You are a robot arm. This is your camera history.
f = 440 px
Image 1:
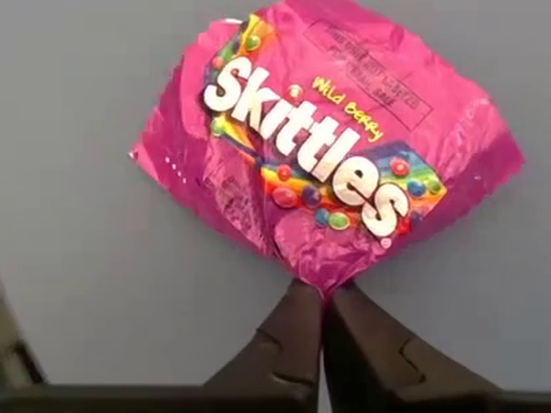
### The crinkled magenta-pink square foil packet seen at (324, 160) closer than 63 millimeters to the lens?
Nope.

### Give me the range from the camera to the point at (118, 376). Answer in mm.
134 millimeters.

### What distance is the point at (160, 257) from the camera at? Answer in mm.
132 millimeters.

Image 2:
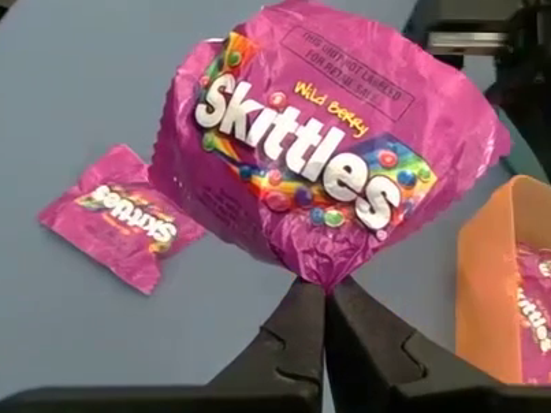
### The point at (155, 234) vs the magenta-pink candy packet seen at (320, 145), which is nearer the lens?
The magenta-pink candy packet seen at (320, 145).

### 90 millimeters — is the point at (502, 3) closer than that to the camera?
Nope.

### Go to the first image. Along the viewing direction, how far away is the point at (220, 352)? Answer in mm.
130 millimeters.

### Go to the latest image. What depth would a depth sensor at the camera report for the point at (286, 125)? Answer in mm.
103 millimeters.

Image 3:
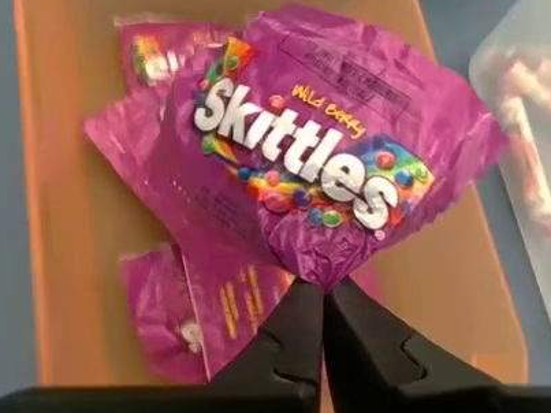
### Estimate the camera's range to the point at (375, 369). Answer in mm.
65 millimeters.

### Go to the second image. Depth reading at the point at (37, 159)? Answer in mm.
282 millimeters.

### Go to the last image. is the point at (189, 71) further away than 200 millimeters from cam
Nope.

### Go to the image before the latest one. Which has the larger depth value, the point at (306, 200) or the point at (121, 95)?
The point at (121, 95).

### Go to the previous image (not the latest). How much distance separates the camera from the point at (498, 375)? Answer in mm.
251 millimeters.

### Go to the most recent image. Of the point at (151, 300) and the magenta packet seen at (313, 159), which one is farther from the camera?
The point at (151, 300).

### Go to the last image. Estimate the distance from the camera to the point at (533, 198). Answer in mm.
215 millimeters.

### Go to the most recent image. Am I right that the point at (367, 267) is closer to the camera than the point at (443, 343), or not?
Nope.

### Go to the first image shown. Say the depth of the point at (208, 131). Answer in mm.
109 millimeters.

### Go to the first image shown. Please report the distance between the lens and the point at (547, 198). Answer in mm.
117 millimeters.

